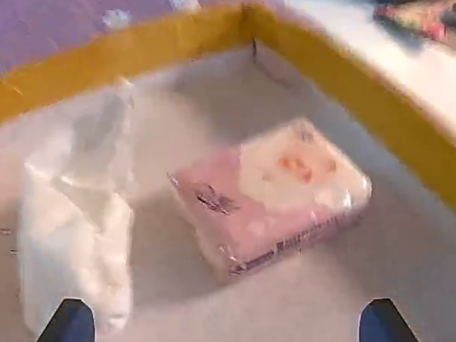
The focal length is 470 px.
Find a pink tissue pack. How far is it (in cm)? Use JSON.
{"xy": [268, 196], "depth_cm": 19.6}
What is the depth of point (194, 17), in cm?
26.7
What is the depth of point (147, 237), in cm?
20.9
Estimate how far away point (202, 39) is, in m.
0.277
